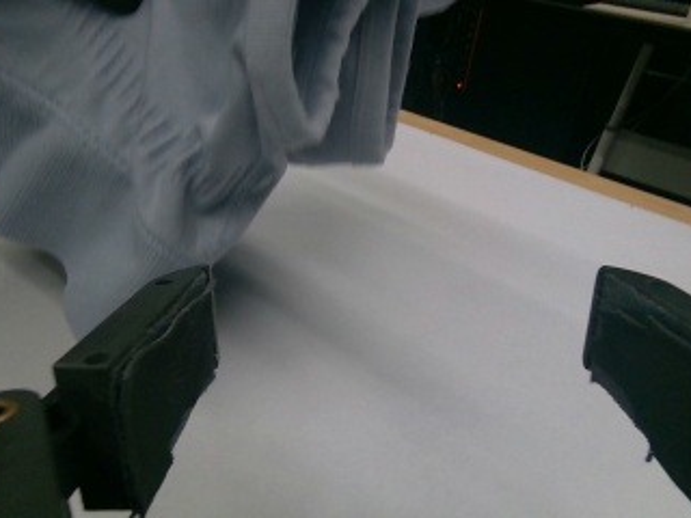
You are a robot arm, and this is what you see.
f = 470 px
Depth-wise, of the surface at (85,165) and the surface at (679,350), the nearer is the surface at (679,350).
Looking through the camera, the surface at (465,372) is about 0.22 m away.
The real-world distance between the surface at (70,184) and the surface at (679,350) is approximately 0.21 m.
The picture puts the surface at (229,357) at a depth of 0.22 m.
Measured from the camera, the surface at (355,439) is 0.19 m away.
